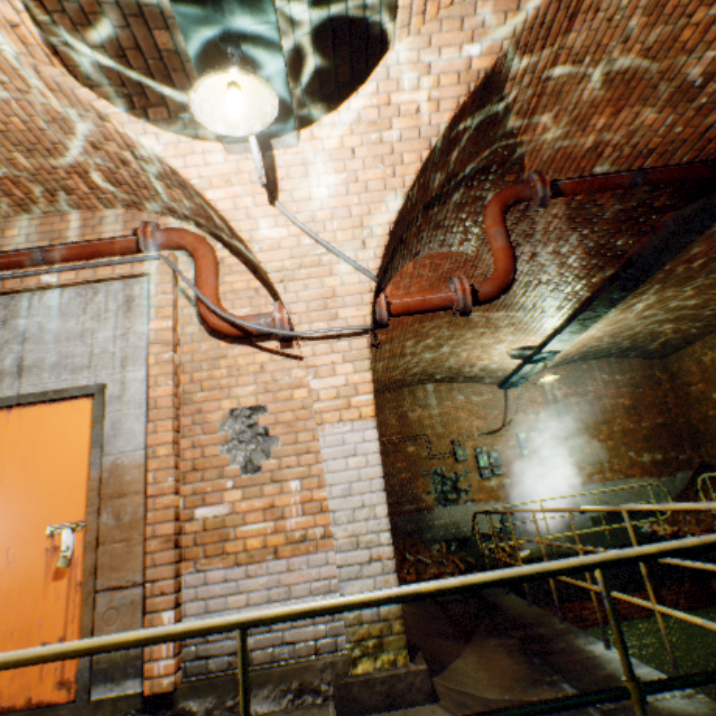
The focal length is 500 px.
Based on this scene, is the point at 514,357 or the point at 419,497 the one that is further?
the point at 419,497

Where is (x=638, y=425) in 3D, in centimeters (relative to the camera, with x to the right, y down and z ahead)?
(786, 181, 1418)

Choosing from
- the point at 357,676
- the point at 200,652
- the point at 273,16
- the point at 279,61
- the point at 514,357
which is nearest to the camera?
the point at 273,16

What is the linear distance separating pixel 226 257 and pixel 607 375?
13143 mm

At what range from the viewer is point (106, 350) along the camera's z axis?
4352mm

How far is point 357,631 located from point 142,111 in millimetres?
4003

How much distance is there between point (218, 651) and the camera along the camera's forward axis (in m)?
3.79

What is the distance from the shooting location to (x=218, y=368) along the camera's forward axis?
4.38m

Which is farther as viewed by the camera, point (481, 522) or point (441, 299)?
point (481, 522)

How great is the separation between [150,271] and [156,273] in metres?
0.06

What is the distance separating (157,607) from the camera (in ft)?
12.2

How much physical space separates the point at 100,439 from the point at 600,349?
13.0 meters

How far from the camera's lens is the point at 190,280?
4628 mm

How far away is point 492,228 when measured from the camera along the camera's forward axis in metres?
4.55

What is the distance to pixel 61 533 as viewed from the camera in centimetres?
397

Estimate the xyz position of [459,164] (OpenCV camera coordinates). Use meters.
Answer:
(0.98, -1.87, 4.60)

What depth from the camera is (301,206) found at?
400 centimetres

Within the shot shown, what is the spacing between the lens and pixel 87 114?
11.7ft

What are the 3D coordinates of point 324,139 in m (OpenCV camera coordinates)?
(-0.26, -1.73, 3.76)

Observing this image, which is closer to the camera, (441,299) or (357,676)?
(357,676)

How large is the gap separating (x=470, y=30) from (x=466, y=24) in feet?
0.20

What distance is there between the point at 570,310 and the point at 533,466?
6.17m

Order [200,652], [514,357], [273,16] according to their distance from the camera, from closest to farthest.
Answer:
[273,16] → [200,652] → [514,357]
